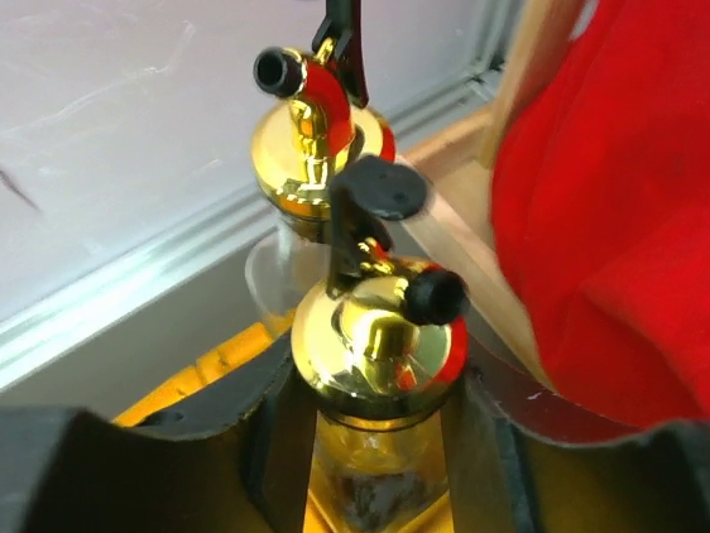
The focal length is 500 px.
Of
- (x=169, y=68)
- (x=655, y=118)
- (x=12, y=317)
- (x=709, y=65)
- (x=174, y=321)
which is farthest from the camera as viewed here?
(x=12, y=317)

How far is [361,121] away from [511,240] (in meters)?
0.218

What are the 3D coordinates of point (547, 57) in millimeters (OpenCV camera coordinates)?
(133, -145, 333)

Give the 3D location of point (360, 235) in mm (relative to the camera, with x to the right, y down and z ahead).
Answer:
(1, -5, 87)

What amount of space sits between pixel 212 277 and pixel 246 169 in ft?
0.411

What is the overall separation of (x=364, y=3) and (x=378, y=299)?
0.385 meters

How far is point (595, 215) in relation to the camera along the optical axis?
0.225 meters

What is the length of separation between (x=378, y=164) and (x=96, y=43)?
0.983 feet

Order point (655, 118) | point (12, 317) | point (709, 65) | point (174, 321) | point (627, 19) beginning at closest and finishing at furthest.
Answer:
point (709, 65), point (655, 118), point (627, 19), point (174, 321), point (12, 317)

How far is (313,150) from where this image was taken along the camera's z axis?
0.099 meters

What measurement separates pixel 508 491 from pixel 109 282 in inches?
17.08

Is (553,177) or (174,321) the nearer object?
(553,177)

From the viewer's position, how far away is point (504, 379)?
92 millimetres

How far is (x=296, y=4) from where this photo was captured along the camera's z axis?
36.4 centimetres

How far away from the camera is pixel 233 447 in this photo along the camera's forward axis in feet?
0.203

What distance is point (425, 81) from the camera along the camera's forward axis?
533 mm

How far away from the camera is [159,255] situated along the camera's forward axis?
0.440 metres

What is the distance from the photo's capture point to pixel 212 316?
14.98 inches

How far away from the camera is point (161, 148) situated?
1.285ft

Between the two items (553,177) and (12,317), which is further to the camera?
(12,317)

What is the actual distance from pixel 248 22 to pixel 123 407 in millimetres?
285

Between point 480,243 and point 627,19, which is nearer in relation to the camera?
point 627,19

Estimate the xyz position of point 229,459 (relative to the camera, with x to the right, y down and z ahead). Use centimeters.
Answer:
(-1.5, 2.3, 6.0)
